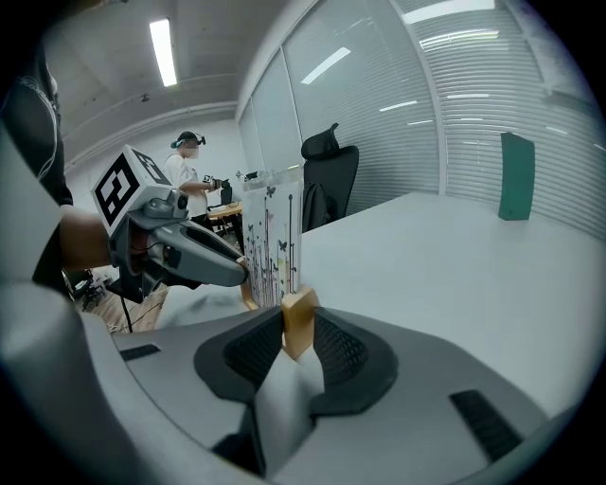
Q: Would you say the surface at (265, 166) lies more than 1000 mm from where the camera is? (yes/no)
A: Yes
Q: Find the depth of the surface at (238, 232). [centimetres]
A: That's 158.0 cm.
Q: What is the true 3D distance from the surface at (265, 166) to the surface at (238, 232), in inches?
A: Best guess: 48.9 in.
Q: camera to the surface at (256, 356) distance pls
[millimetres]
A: I'd say 70 mm.
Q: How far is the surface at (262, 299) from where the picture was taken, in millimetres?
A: Looks like 137 mm.
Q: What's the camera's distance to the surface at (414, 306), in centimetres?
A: About 12.7 cm from the camera.
